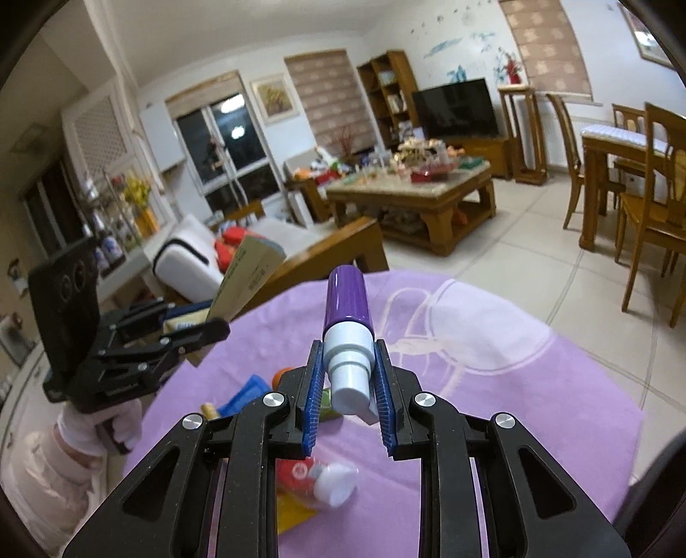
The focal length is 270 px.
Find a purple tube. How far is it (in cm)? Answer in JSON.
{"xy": [346, 301], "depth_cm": 13.1}
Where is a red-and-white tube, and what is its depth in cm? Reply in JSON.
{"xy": [317, 477], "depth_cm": 16.5}
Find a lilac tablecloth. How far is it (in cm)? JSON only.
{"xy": [536, 369], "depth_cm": 20.1}
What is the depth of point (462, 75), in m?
2.422
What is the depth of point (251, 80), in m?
2.688
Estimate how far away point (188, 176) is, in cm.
272.5
